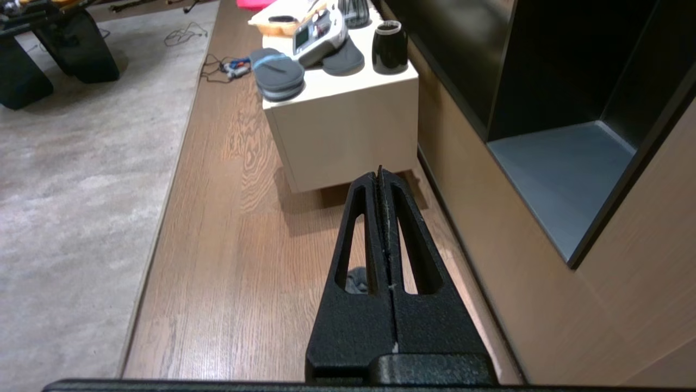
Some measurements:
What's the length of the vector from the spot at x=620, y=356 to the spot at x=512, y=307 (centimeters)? ~28.9 centimeters
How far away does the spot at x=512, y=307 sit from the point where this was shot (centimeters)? ~70.3 centimeters
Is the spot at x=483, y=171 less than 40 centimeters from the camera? No
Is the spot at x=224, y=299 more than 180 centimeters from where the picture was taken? No
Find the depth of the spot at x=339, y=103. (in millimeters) ~847 millimeters
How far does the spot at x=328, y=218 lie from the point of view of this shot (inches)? ~42.9 inches
